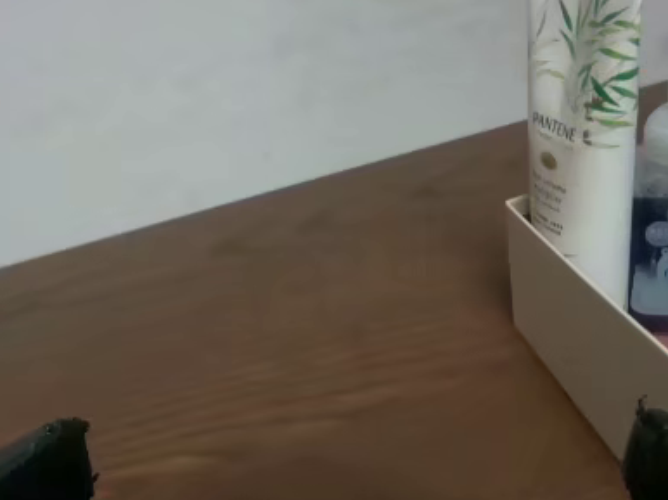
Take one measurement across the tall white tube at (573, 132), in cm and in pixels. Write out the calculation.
True size ≈ 4.6 cm
Endpoints: (532, 132), (634, 132)
Size in the image = 634 - 532 = 102 px
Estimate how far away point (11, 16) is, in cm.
48.9
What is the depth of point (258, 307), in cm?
43.5
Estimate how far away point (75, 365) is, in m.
0.417
